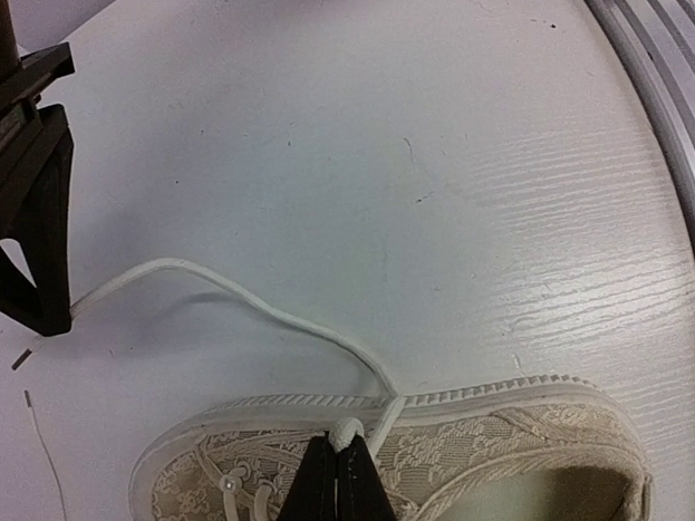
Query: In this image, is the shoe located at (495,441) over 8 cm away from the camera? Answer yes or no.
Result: Yes
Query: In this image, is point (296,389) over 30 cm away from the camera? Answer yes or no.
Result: No
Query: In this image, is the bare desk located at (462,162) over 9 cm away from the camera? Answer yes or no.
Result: Yes
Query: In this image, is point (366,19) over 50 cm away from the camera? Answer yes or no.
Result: No
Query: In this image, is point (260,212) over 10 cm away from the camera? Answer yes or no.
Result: Yes
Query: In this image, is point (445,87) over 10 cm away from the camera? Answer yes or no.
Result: Yes
